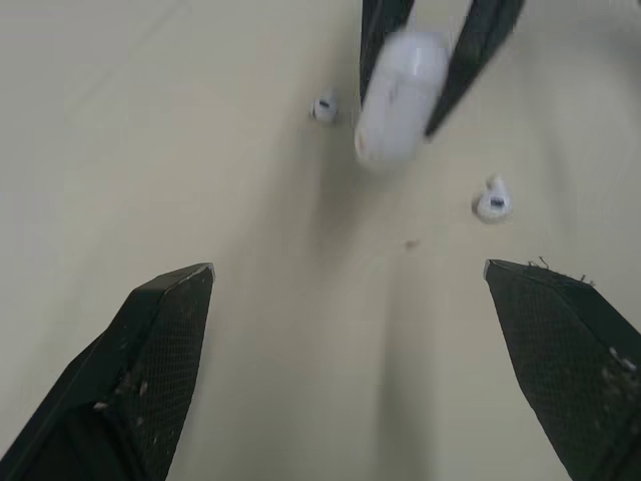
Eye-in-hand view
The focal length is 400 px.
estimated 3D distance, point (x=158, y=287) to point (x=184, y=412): 27 millimeters.
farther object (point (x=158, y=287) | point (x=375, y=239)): Point (x=375, y=239).
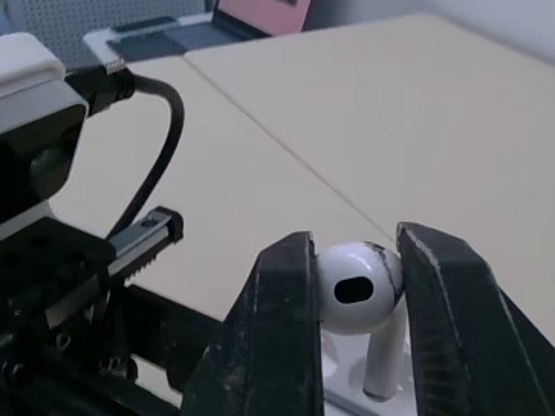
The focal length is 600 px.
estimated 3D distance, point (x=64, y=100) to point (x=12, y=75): 13 millimeters.
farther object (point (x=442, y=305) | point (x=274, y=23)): Point (x=274, y=23).
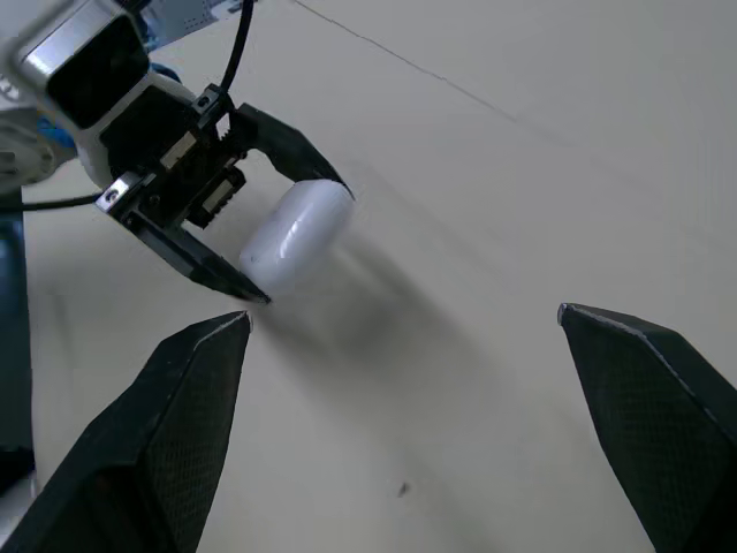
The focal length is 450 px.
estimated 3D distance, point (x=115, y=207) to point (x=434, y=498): 175 millimeters.
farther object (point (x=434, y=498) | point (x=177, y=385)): Point (x=434, y=498).
